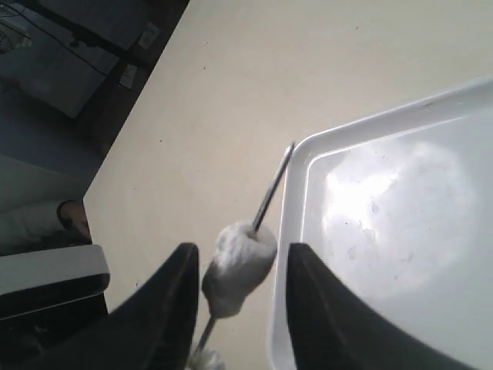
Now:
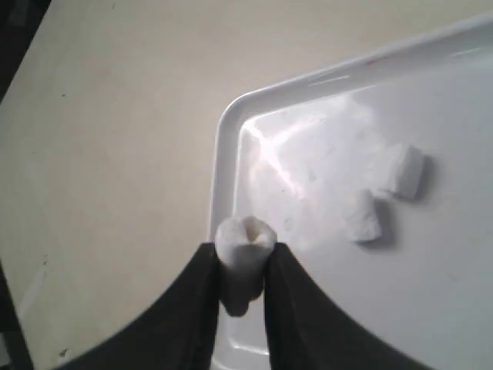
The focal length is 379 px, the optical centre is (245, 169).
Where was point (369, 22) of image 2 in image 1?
[429, 68]
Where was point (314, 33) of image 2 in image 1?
[378, 80]
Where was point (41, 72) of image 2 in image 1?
[144, 123]
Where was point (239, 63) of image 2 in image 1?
[309, 109]
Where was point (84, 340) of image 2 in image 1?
hidden
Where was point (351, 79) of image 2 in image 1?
[412, 118]
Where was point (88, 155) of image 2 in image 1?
[177, 192]
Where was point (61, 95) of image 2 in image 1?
[158, 142]
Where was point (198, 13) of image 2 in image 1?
[275, 68]
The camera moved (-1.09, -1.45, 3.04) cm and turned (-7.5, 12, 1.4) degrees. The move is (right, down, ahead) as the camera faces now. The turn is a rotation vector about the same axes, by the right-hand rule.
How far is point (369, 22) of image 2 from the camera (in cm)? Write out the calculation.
Match in image 1: (429, 68)
Lens distortion: small
With the camera's turn undone = (429, 68) rotated by (7.5, -12, -1.4) degrees = (341, 19)
Parallax in x = 341 - 369 = -28 px
Pixels from centre = 341 - 245 = 96 px
Depth = (focal length * move right - pixels from centre * move ahead) / parallax = (379 * (-1.09) - 96 * 3.04) / (-28) = (-413.11 - 291.84) / (-28) = -704.95 / (-28) = 25.2 cm
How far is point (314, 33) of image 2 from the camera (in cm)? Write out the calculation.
Match in image 1: (378, 80)
Lens distortion: small
With the camera's turn undone = (378, 80) rotated by (7.5, -12, -1.4) degrees = (294, 29)
Parallax in x = 294 - 314 = -20 px
Pixels from centre = 294 - 245 = 49 px
Depth = (focal length * move right - pixels from centre * move ahead) / parallax = (379 * (-1.09) - 49 * 3.04) / (-20) = (-413.11 - 148.96) / (-20) = -562.07 / (-20) = 28.1 cm
